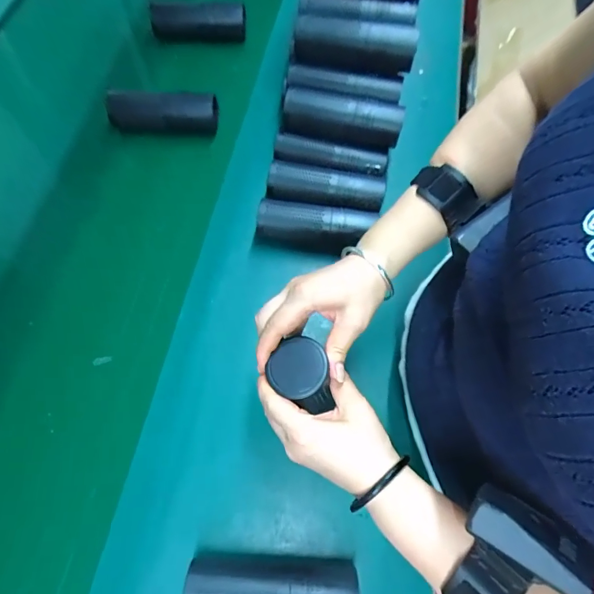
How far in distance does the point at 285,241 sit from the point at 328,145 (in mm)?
155

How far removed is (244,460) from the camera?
1.662 ft

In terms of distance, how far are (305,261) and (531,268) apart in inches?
15.50

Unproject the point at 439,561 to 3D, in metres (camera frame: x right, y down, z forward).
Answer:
(0.095, 0.176, 0.269)

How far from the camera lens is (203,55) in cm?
81.2

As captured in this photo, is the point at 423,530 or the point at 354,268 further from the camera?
the point at 354,268

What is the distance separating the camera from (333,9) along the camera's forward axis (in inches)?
21.49

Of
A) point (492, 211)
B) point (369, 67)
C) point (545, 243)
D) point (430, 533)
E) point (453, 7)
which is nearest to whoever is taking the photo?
point (545, 243)

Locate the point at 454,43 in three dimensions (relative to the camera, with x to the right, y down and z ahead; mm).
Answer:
(427, -687, 1099)

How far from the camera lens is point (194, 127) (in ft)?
2.13

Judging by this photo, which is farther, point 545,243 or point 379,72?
point 379,72

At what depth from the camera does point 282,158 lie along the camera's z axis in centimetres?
58.2

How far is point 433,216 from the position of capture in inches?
13.54

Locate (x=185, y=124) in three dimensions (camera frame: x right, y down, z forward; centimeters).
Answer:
(-17.8, -27.5, 64.5)

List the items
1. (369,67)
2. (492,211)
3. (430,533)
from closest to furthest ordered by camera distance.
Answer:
(430,533) < (492,211) < (369,67)

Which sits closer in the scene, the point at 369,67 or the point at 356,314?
the point at 356,314

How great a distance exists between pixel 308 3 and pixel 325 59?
0.250 feet

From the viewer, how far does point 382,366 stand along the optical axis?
19.70 inches

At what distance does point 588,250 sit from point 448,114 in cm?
112.6

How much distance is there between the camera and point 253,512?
1.478 ft

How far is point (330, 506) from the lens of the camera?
1.458ft

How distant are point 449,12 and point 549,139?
41.91 inches

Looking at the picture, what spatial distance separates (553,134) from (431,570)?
0.28 meters
